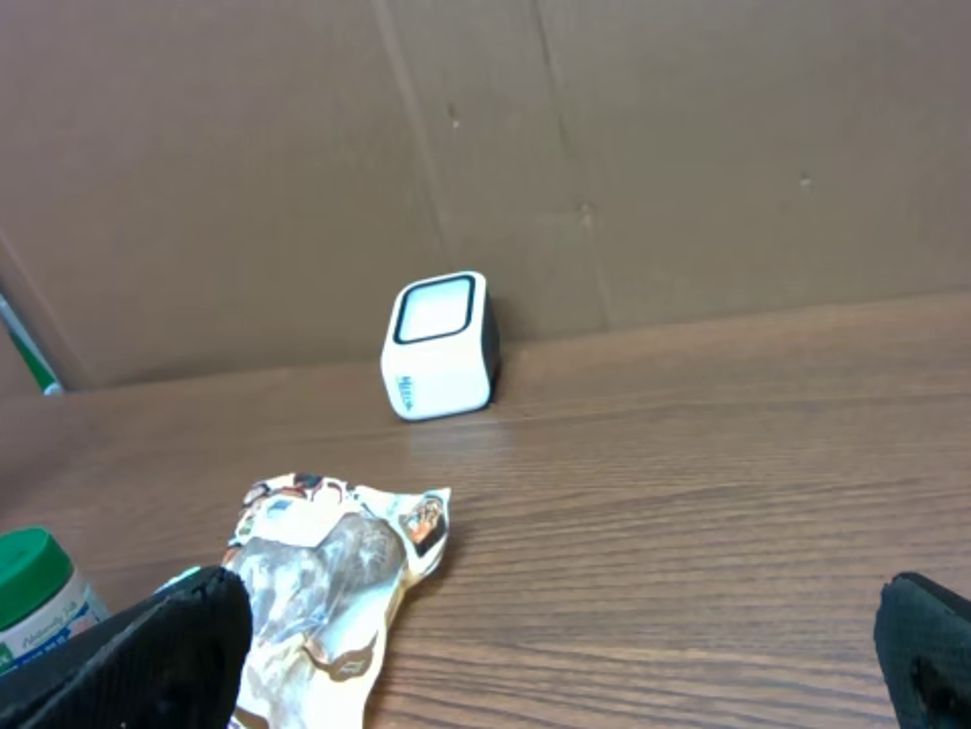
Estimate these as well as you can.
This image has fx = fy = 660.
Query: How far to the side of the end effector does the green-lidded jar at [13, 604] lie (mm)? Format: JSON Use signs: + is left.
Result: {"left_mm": 282}
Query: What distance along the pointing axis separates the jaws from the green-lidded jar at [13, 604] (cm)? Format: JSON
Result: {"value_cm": 17.5}
